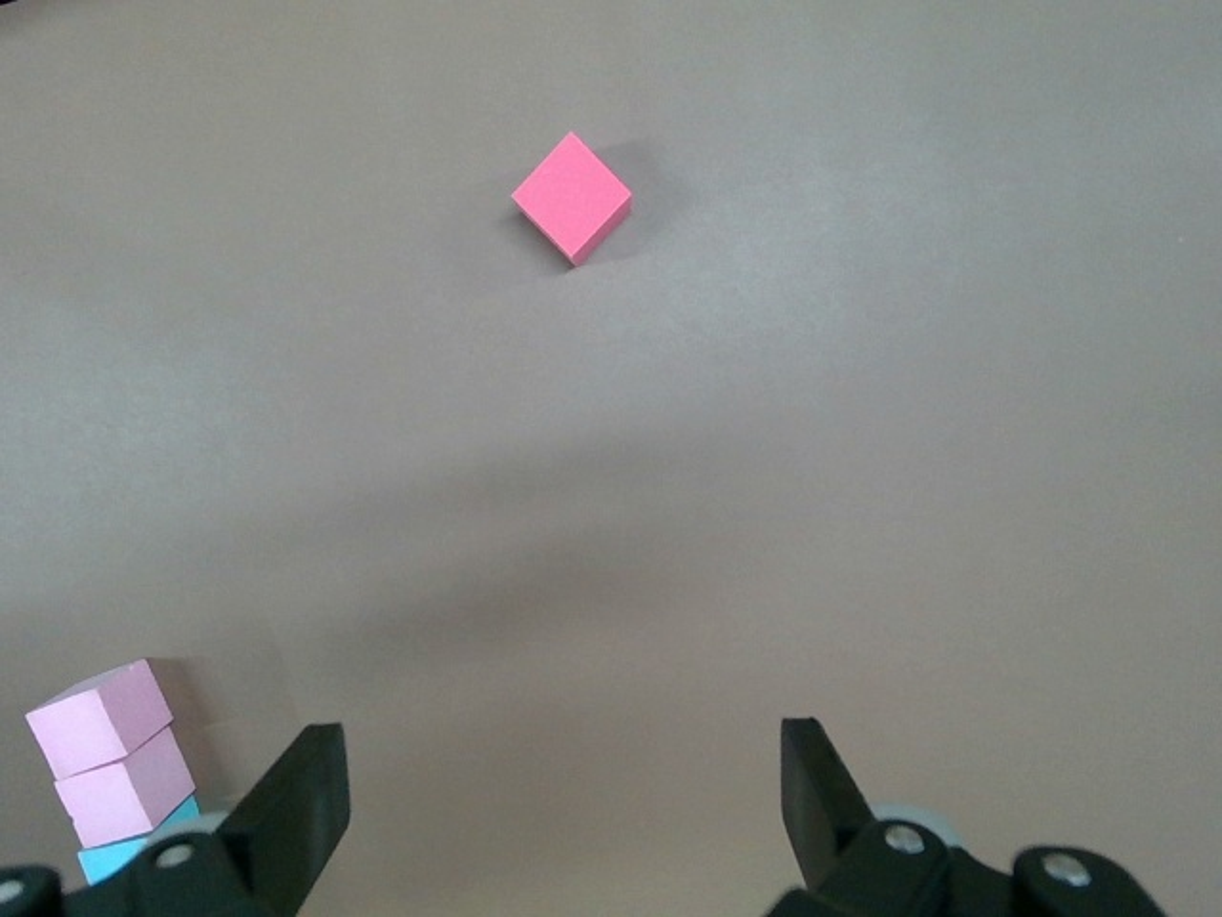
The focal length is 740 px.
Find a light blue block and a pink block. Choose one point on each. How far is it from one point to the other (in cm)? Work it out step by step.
Light blue block: pixel (100, 860), depth ≈ 57.0 cm
Pink block: pixel (575, 199), depth ≈ 49.8 cm
Offset in the image plane ≈ 61.4 cm
Depth offset = 57.0 − 49.8 = 7.2 cm
Distance = √(offset in the image plane² + depth offset²) = √(61.4² + 7.2²) = 61.8 cm
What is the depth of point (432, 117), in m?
0.551
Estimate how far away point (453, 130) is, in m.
0.552
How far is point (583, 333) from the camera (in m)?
0.572
